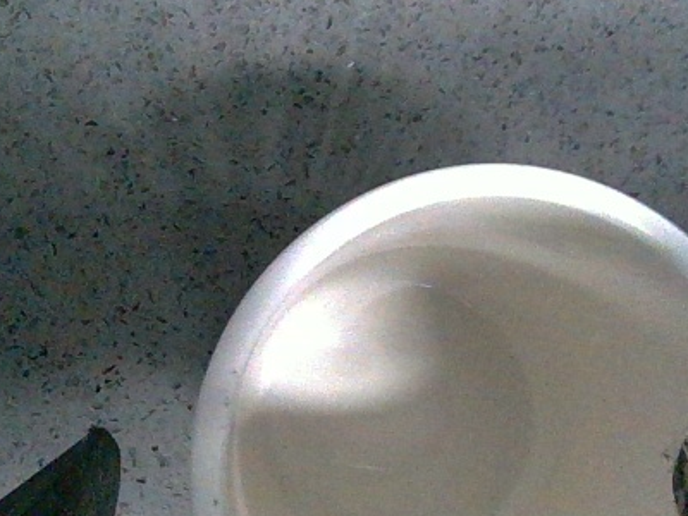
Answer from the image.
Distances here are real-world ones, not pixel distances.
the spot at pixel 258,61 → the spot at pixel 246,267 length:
2.2 inches
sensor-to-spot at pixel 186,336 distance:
6.7 inches
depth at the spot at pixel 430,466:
6.7 inches
